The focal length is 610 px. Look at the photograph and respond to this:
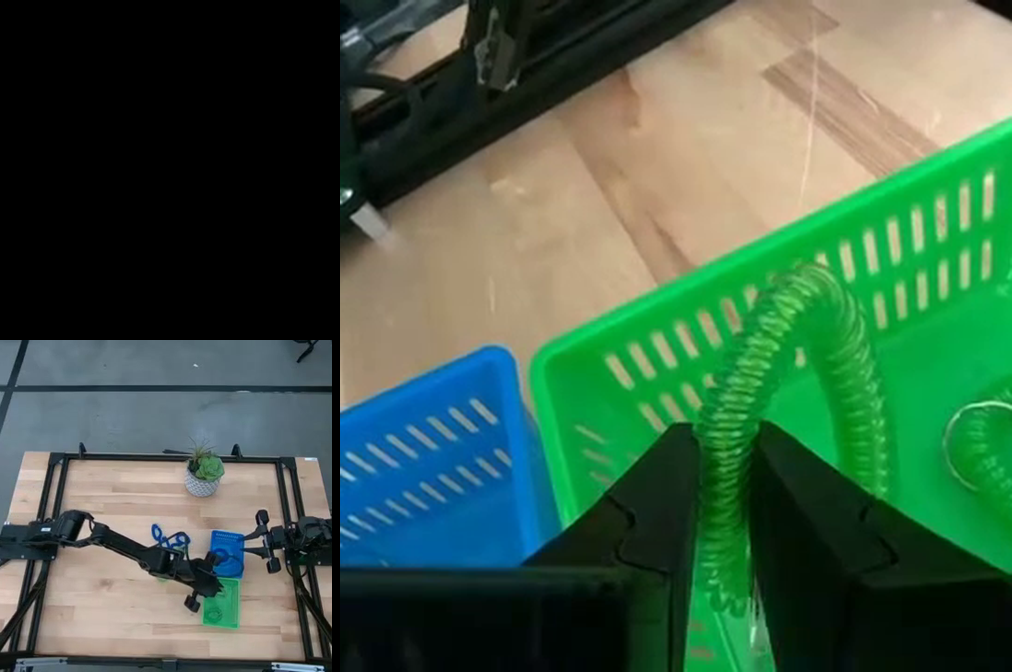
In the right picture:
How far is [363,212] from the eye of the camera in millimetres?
302

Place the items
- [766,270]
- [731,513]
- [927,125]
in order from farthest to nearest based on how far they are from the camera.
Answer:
1. [927,125]
2. [766,270]
3. [731,513]

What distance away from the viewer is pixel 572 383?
0.162m

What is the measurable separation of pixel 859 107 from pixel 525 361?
175 mm

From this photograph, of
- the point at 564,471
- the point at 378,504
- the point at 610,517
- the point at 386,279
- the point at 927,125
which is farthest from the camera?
the point at 386,279

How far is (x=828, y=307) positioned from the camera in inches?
4.23

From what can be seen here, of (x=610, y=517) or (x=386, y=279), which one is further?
(x=386, y=279)

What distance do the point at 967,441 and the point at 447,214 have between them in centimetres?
25.8

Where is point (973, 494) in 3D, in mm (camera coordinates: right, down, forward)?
(78, 42, 159)

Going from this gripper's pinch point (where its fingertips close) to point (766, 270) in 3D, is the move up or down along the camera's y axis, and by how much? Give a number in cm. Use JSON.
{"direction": "up", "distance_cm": 3.8}

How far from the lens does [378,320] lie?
0.278m

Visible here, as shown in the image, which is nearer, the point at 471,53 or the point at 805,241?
the point at 805,241

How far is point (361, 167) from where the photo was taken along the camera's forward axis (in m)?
0.306

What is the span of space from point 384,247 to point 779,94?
20.9 cm

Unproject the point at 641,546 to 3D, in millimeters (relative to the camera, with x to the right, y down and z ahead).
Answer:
(-4, 21, 60)

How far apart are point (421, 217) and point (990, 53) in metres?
0.274

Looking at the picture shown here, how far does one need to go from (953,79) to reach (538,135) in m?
0.198

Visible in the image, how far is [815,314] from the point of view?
0.107 meters

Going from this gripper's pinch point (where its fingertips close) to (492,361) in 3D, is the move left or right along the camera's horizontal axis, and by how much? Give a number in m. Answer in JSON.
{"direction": "left", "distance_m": 0.059}

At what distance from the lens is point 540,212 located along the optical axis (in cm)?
28.4

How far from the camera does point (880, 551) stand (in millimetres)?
61

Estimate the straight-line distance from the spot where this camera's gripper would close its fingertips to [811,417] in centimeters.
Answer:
8.2

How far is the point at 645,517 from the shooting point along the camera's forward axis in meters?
0.066

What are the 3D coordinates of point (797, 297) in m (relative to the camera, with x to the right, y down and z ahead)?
(0.021, -0.007, 0.106)

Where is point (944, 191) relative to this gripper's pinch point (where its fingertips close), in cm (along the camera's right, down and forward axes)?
(6.2, -5.8, 5.0)

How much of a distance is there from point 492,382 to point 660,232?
110 mm

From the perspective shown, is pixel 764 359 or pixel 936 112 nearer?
pixel 764 359
